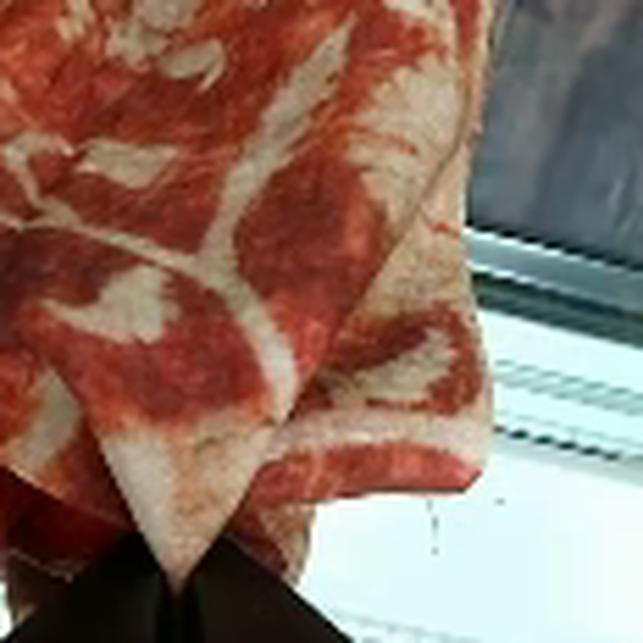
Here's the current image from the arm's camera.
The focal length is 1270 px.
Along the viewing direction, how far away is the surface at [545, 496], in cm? 44.4 cm
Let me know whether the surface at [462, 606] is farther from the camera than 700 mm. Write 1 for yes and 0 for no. 0
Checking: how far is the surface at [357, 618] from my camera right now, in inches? 18.0 in
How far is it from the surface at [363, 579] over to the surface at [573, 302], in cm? 12.1 cm
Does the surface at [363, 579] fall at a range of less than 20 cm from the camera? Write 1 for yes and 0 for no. 0
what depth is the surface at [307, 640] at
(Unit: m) 0.122 m
